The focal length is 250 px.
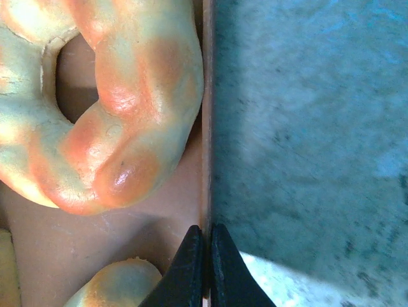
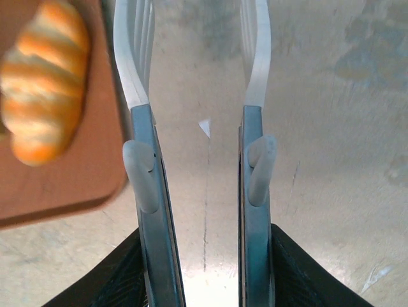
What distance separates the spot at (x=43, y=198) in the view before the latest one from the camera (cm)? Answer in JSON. {"estimate_cm": 9.4}
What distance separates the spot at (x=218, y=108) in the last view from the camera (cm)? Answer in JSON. {"estimate_cm": 19.5}
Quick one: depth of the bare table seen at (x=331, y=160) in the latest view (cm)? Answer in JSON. {"estimate_cm": 17.9}
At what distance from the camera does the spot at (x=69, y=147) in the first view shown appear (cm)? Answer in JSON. {"estimate_cm": 9.0}
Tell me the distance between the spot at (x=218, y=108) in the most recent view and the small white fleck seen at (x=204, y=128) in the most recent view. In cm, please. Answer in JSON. {"estimate_cm": 1.9}
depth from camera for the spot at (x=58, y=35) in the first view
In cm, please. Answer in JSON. {"estimate_cm": 10.7}
